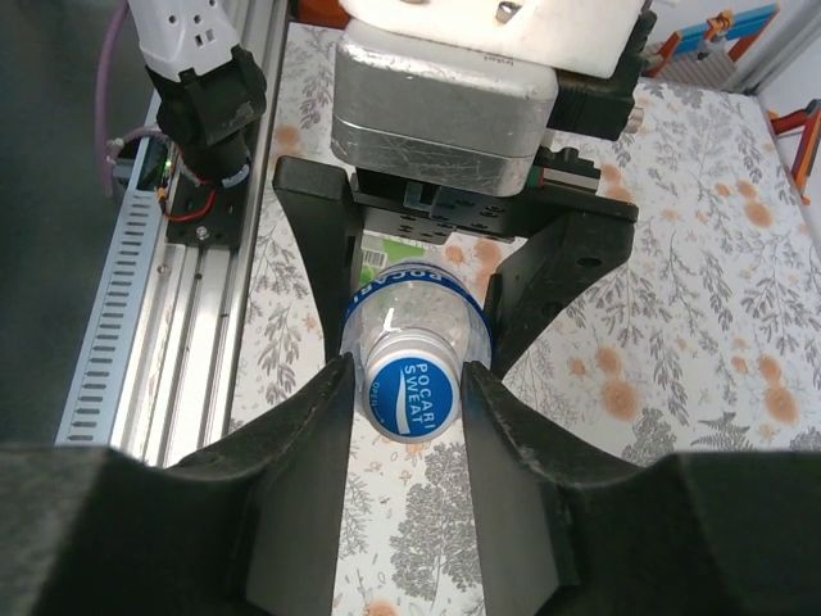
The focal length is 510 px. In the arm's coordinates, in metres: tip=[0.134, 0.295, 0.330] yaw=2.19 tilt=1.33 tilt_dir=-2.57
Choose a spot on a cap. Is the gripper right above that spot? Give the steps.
Cap: pixel (413, 392)
Spot straight below the gripper: (407, 370)
Offset right in the picture ≈ 0.002 m
Offset up in the picture ≈ -0.006 m
Picture right, in the arm's axes = (cos(yaw), sin(yaw)) = (cos(2.19), sin(2.19)) = (-0.580, 0.814)
Picture up, in the arm's axes = (-sin(yaw), cos(yaw)) = (-0.814, -0.580)
Move = offset right · picture right + offset up · picture up = 0.002 · (-0.580, 0.814) + (-0.006) · (-0.814, -0.580) = (0.004, 0.005) m
Goal = tip + move = (0.134, 0.295) + (0.004, 0.005) = (0.138, 0.300) m
Length of the move = √(0.004² + 0.005²) = 0.006 m
Lined up (within 0.02 m)? 0.006 < 0.02, so yes
